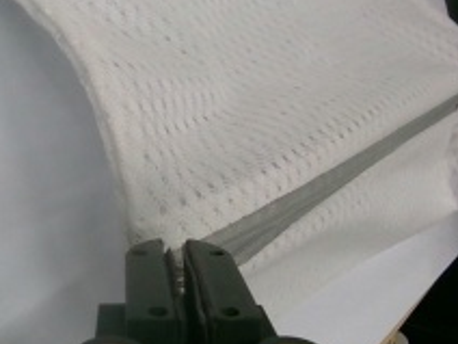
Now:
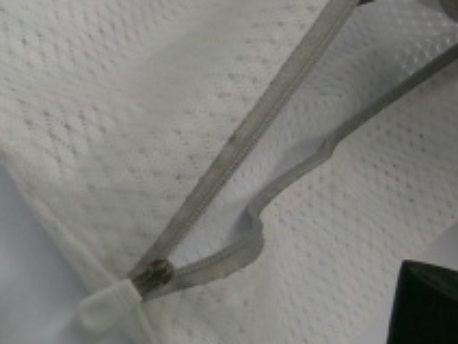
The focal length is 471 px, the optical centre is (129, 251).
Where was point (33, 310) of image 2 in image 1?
[46, 260]
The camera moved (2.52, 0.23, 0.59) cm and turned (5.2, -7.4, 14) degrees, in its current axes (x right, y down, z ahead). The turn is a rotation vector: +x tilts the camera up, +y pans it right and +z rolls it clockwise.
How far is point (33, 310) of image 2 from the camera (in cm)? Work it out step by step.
Same point in image 1: (46, 260)
Lens distortion: small
With the camera's turn undone = (46, 260) rotated by (-5.2, 7.4, -14) degrees = (117, 315)
Shift in x = 117 - 33 = 84 px
Pixels from centre = 117 - 129 = -12 px
Depth = (focal length * move right - pixels from centre * move ahead) / shift = (471 * 2.52 - (-12) * 0.59) / 84 = (1186.92 - (-7.08)) / 84 = 1194 / 84 = 14.2 cm
